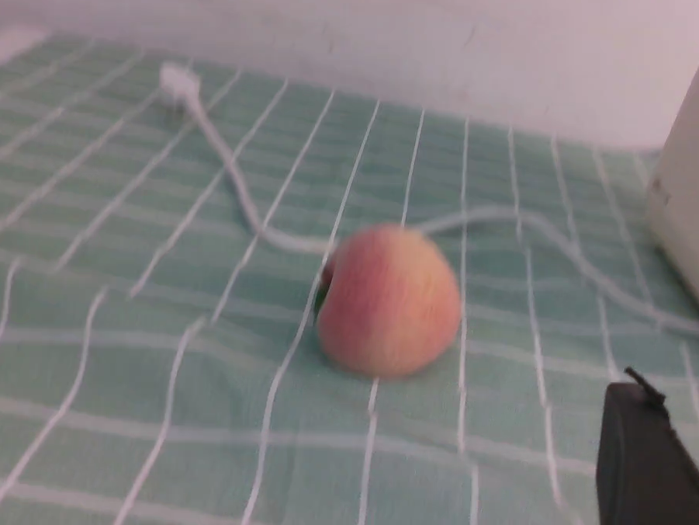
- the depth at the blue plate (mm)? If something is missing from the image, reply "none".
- none
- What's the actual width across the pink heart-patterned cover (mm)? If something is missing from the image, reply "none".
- none
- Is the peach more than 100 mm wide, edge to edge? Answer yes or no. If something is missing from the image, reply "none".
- no
